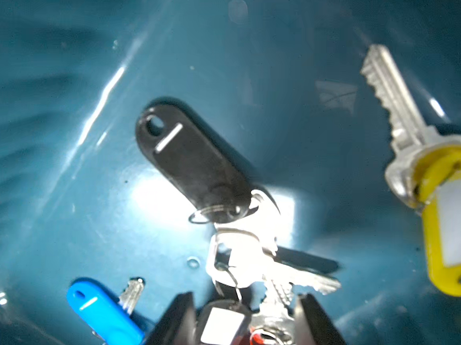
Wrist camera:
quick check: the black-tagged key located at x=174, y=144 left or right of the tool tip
Left, as far as I can tell.

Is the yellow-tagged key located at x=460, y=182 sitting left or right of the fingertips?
That's right.

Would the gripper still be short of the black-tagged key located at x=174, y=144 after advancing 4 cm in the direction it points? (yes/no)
No

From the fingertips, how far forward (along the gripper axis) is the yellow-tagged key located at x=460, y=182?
0.3 in along the approach axis.

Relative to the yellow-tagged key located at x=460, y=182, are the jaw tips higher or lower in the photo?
The jaw tips are lower in the photo.

